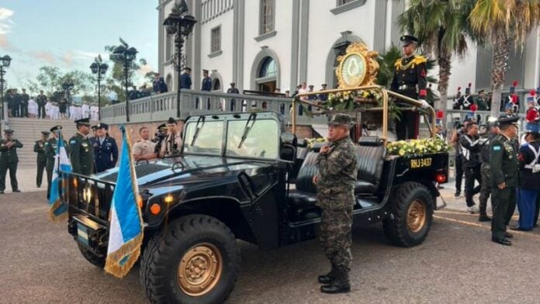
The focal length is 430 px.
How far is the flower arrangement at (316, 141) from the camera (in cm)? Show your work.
Edges: (305, 141), (326, 140)
Real size ≈ 31.8 cm
Size in pixels = √((326 − 305)² + (141 − 140)²) = 21 px
Depth = focal length × real size / size in pixels = 430 × 31.8 / 21 = 651.1 cm
